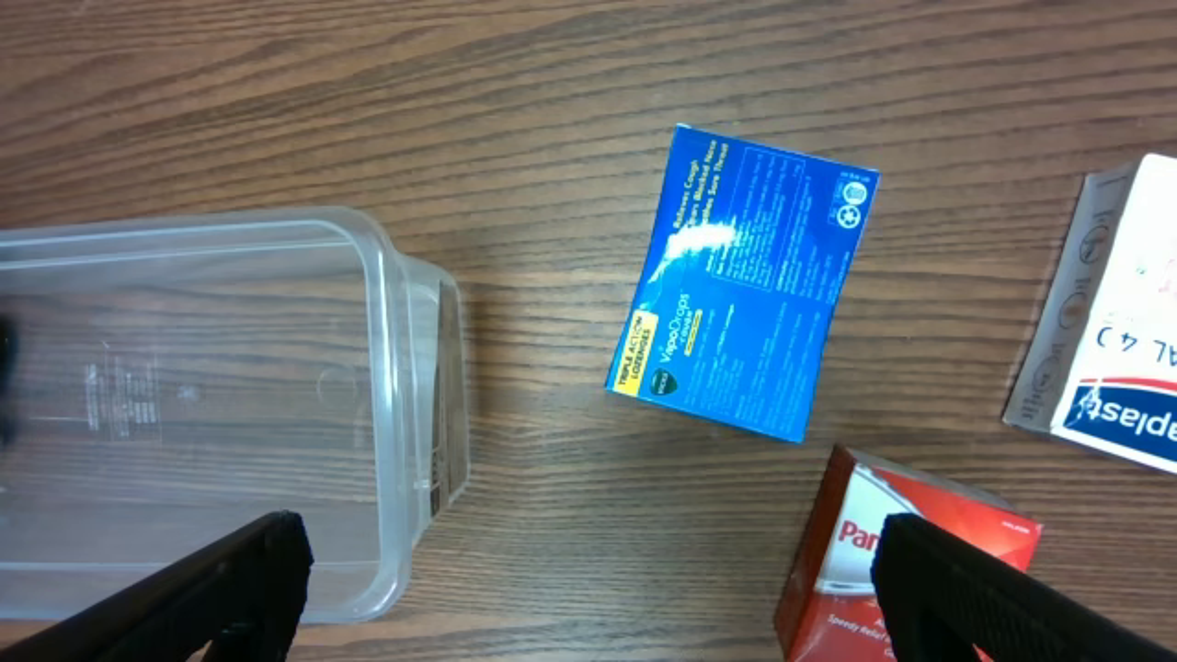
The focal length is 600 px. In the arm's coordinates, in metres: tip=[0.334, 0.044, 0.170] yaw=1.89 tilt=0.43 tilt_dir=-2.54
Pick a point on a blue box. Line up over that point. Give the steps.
Blue box: pixel (762, 205)
Spot straight below the gripper: (634, 397)
Error right in the image ≈ 0.051 m
Error up in the image ≈ 0.081 m
Image right, in the arm's axes = (cos(yaw), sin(yaw)) = (cos(1.89), sin(1.89)) = (-0.314, 0.949)
Image up, in the arm's axes = (-sin(yaw), cos(yaw)) = (-0.949, -0.314)
Move = error right · image right + error up · image up = 0.051 · (-0.314, 0.949) + 0.081 · (-0.949, -0.314) = (-0.093, 0.023) m
Target = tip + move = (0.334, 0.044) + (-0.093, 0.023) = (0.241, 0.067) m
Distance to move = √((-0.093)² + 0.023²) = 0.096 m
Lined up before the move (within 0.02 m)? 0.096 ≥ 0.02, so no
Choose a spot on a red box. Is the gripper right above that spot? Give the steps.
Red box: pixel (832, 631)
Spot straight below the gripper: (634, 397)
Error right in the image ≈ 0.079 m
Error up in the image ≈ -0.085 m
Image right, in the arm's axes = (cos(yaw), sin(yaw)) = (cos(1.89), sin(1.89)) = (-0.314, 0.949)
Image up, in the arm's axes = (-sin(yaw), cos(yaw)) = (-0.949, -0.314)
Move = error right · image right + error up · image up = 0.079 · (-0.314, 0.949) + (-0.085) · (-0.949, -0.314) = (0.056, 0.102) m
Target = tip + move = (0.334, 0.044) + (0.056, 0.102) = (0.390, 0.146) m
Distance to move = √(0.056² + 0.102²) = 0.116 m
Lined up (within 0.02 m)? 0.116 ≥ 0.02, so no
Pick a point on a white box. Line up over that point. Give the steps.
White box: pixel (1093, 396)
Spot straight below the gripper: (634, 397)
Error right in the image ≈ 0.165 m
Error up in the image ≈ 0.010 m
Image right, in the arm's axes = (cos(yaw), sin(yaw)) = (cos(1.89), sin(1.89)) = (-0.314, 0.949)
Image up, in the arm's axes = (-sin(yaw), cos(yaw)) = (-0.949, -0.314)
Move = error right · image right + error up · image up = 0.165 · (-0.314, 0.949) + 0.010 · (-0.949, -0.314) = (-0.061, 0.153) m
Target = tip + move = (0.334, 0.044) + (-0.061, 0.153) = (0.273, 0.197) m
Distance to move = √((-0.061)² + 0.153²) = 0.165 m
Lined up before the move (within 0.02 m)? 0.165 ≥ 0.02, so no
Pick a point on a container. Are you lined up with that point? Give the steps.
Container: pixel (234, 388)
Spot straight below the gripper: (634, 397)
Error right in the image ≈ -0.203 m
Error up in the image ≈ 0.000 m
Image right, in the arm's axes = (cos(yaw), sin(yaw)) = (cos(1.89), sin(1.89)) = (-0.314, 0.949)
Image up, in the arm's axes = (-sin(yaw), cos(yaw)) = (-0.949, -0.314)
Move = error right · image right + error up · image up = -0.203 · (-0.314, 0.949) + 0.000 · (-0.949, -0.314) = (0.064, -0.193) m
Target = tip + move = (0.334, 0.044) + (0.064, -0.193) = (0.398, -0.149) m
Distance to move = √(0.064² + (-0.193)²) = 0.203 m
Lined up (within 0.02 m)? 0.203 ≥ 0.02, so no
